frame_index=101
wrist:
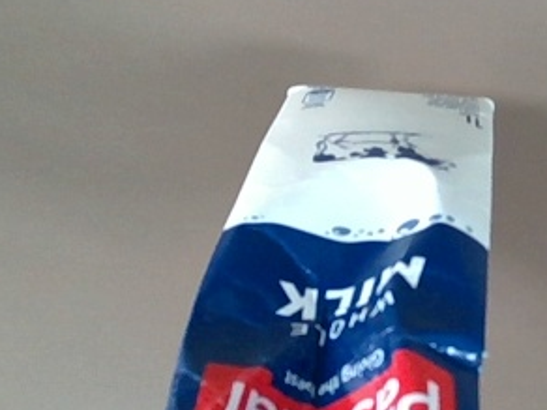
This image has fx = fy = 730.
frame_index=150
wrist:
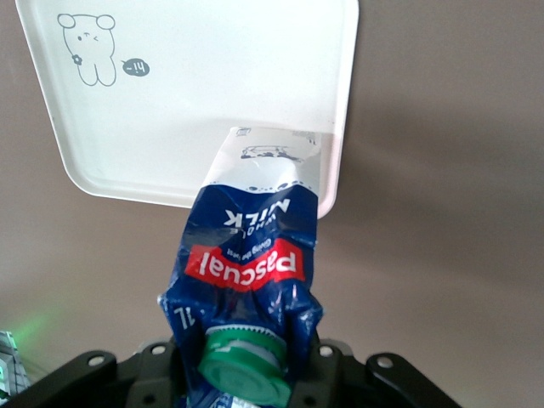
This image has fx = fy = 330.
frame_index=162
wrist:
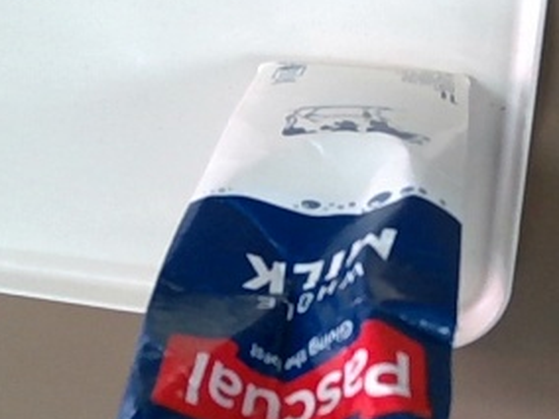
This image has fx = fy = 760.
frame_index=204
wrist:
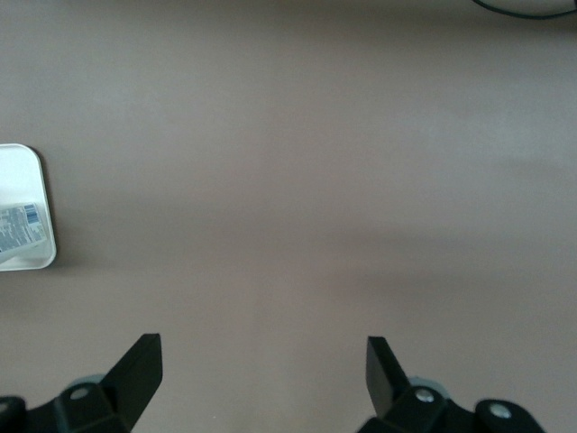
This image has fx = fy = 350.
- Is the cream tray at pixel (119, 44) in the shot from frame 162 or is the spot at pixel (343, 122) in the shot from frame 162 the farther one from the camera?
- The cream tray at pixel (119, 44) in the shot from frame 162
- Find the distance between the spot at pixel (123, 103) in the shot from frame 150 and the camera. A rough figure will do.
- 33 cm
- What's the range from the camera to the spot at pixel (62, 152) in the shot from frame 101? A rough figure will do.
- 45 cm
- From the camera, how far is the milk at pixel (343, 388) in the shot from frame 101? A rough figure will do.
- 13 cm
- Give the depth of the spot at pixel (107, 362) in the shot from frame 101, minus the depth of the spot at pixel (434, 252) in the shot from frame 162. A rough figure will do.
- 36 cm
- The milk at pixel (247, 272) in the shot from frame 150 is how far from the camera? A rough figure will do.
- 14 cm
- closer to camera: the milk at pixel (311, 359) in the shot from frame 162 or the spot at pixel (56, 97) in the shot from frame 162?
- The milk at pixel (311, 359) in the shot from frame 162
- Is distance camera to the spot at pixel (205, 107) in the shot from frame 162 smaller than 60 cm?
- Yep
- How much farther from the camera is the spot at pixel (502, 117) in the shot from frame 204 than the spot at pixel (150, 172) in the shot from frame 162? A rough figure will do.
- 30 cm
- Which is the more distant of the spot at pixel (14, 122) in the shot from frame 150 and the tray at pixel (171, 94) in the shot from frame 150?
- The spot at pixel (14, 122) in the shot from frame 150
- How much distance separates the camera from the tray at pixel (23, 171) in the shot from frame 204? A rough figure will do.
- 60 cm
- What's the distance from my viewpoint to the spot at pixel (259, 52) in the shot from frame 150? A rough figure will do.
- 28 cm
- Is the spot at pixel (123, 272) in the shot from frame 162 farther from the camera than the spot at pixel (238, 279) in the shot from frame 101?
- Yep
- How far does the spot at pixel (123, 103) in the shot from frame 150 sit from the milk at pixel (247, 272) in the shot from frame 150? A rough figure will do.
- 27 cm
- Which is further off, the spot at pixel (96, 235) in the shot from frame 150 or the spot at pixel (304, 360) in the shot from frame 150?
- The spot at pixel (96, 235) in the shot from frame 150
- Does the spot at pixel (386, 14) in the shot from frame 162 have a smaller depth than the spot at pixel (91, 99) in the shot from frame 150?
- Yep
